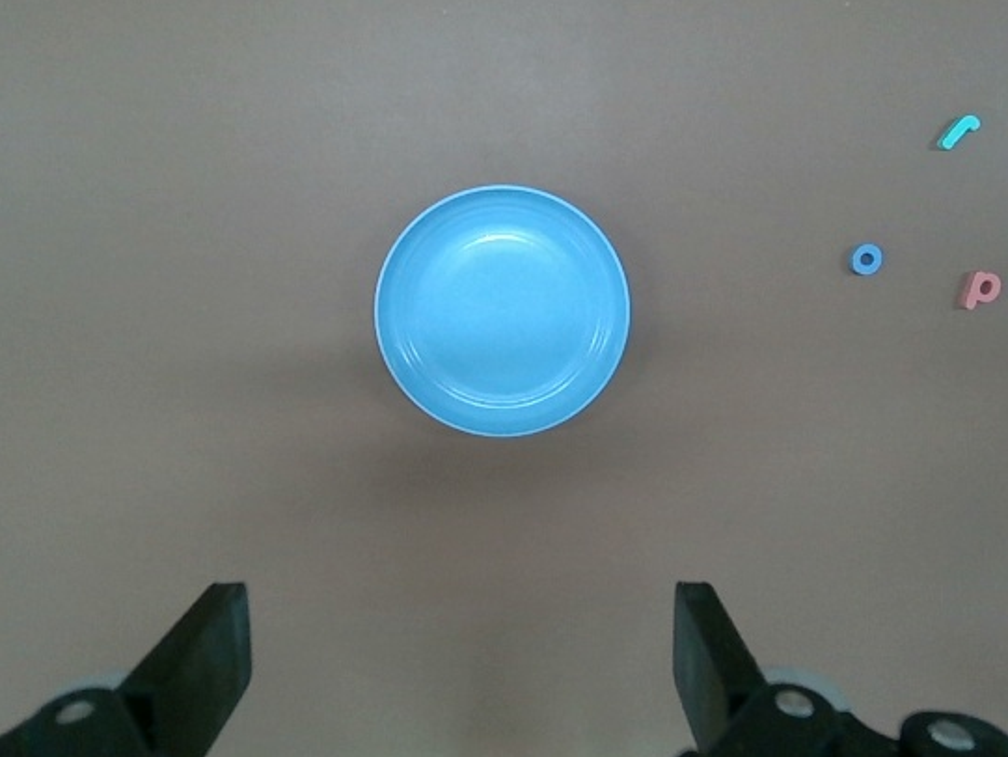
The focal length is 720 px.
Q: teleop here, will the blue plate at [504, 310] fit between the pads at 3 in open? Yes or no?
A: no
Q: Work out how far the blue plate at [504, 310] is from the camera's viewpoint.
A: ~57.7 cm
